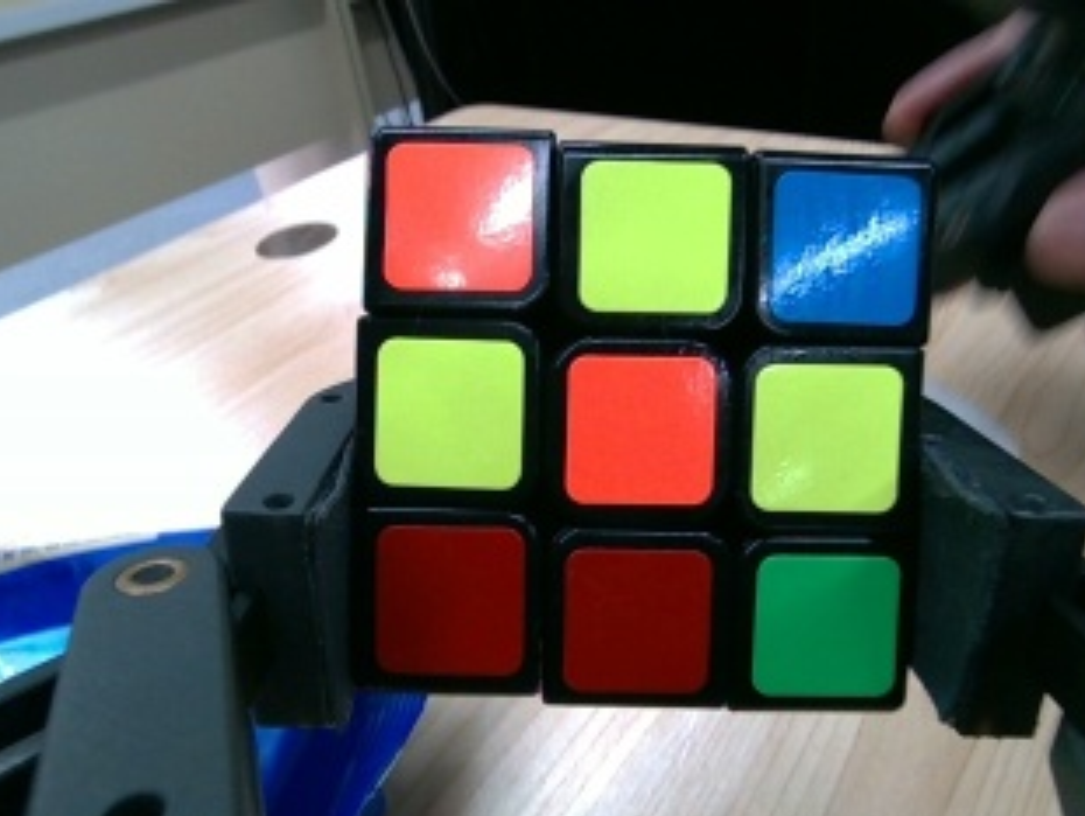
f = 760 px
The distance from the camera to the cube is 79 millimeters.
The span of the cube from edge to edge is 58 millimeters.
